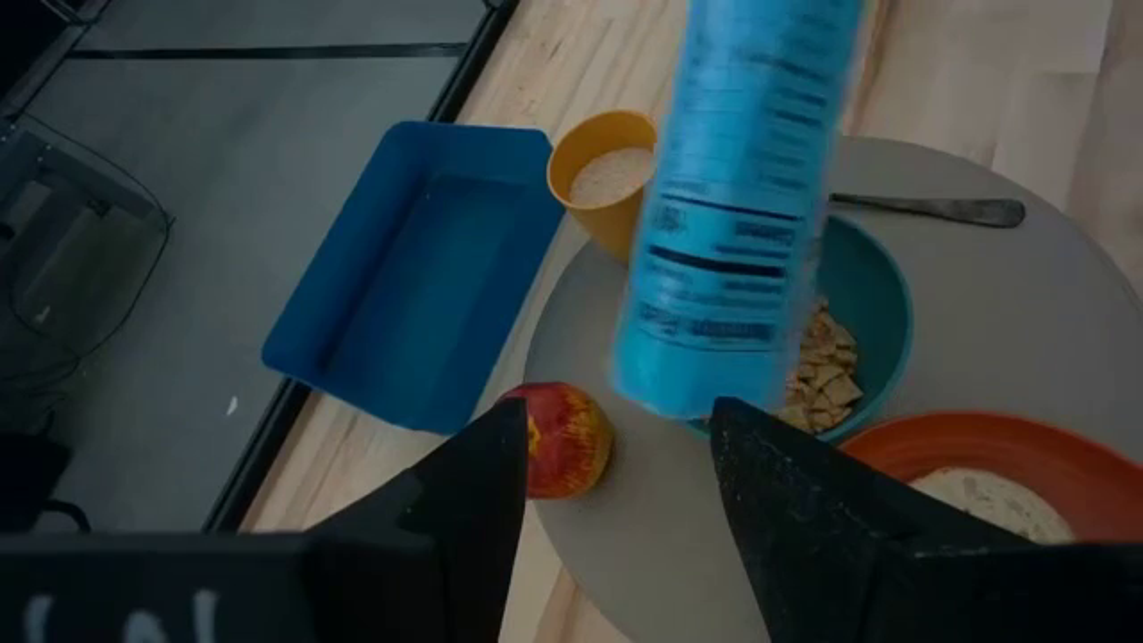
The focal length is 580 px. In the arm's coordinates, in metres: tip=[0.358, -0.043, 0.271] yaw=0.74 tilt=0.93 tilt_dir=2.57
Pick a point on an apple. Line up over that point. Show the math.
Apple: pixel (563, 438)
Going straight down, the gripper lands at: (752, 586)
Gap right in the image ≈ -0.087 m
Gap up in the image ≈ 0.074 m
Image right, in the arm's axes = (cos(yaw), sin(yaw)) = (cos(0.74), sin(0.74)) = (0.738, 0.674)
Image up, in the arm's axes = (-sin(yaw), cos(yaw)) = (-0.674, 0.738)
Move = gap right · image right + gap up · image up = -0.087 · (0.738, 0.674) + 0.074 · (-0.674, 0.738) = (-0.114, -0.004) m
Target = tip + move = (0.358, -0.043) + (-0.114, -0.004) = (0.244, -0.047) m
Length of the move = √((-0.114)² + (-0.004)²) = 0.114 m
Lined up already (within 0.02 m)? 0.114 ≥ 0.02, so no
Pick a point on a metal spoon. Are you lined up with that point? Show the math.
Metal spoon: pixel (929, 211)
Going straight down, the gripper lands at: (752, 586)
Gap right in the image ≈ 0.151 m
Gap up in the image ≈ 0.221 m
Image right, in the arm's axes = (cos(yaw), sin(yaw)) = (cos(0.74), sin(0.74)) = (0.738, 0.674)
Image up, in the arm's axes = (-sin(yaw), cos(yaw)) = (-0.674, 0.738)
Move = gap right · image right + gap up · image up = 0.151 · (0.738, 0.674) + 0.221 · (-0.674, 0.738) = (-0.038, 0.265) m
Target = tip + move = (0.358, -0.043) + (-0.038, 0.265) = (0.320, 0.222) m
Length of the move = √((-0.038)² + 0.265²) = 0.268 m
Lined up (within 0.02 m)? 0.268 ≥ 0.02, so no
